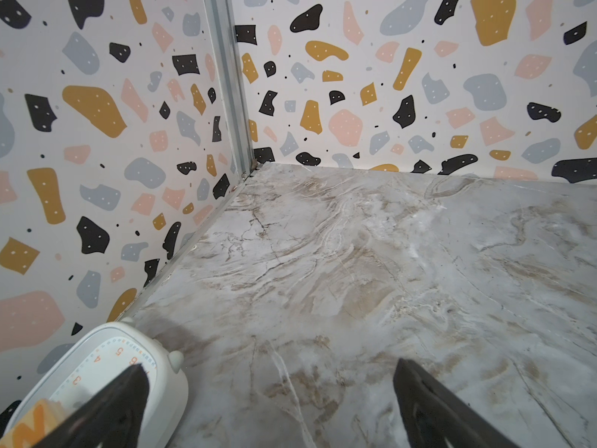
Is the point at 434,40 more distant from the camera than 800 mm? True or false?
false
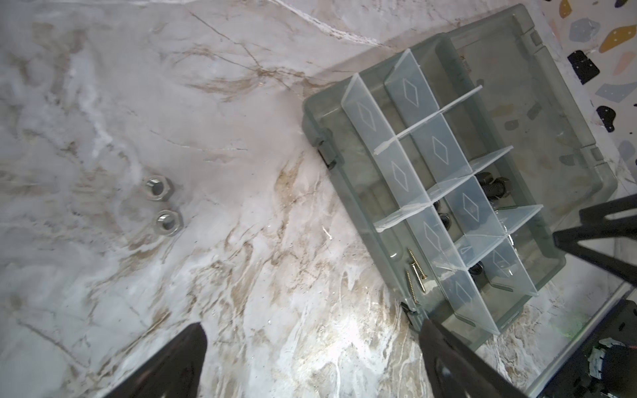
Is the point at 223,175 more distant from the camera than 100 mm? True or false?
true
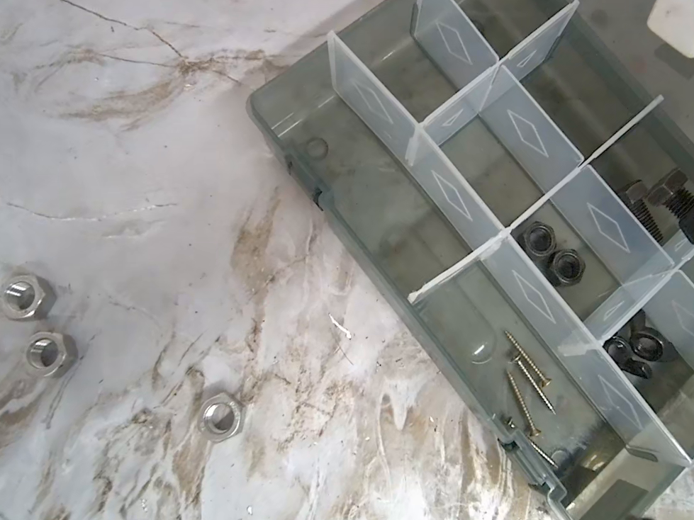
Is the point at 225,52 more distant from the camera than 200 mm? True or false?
true
